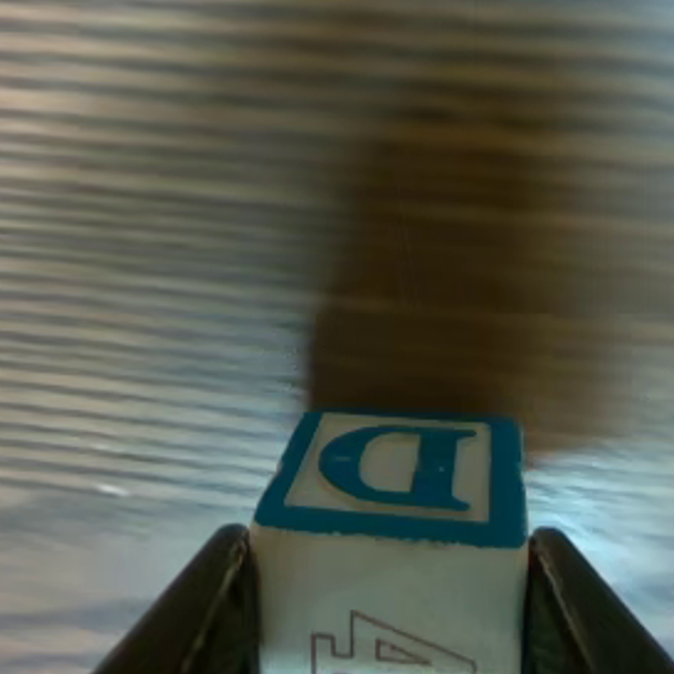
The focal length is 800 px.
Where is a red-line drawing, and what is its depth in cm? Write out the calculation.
Location: (403, 657)
Opposite edges: (312, 656), (462, 656)
Size in the image = 462 - 312 = 150 px
Physical size ≈ 1.6 cm
Depth = focal length × physical size / size in the image = 800 × 1.6 / 150 = 8.5 cm
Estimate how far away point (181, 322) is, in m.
0.112
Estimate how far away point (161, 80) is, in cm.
10.3
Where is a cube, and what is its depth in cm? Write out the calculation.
Location: (391, 509)
Opposite edges: (257, 569), (524, 569)
Size in the image = 524 - 257 = 267 px
Physical size ≈ 2.8 cm
Depth = focal length × physical size / size in the image = 800 × 2.8 / 267 = 8.4 cm
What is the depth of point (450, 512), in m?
0.086
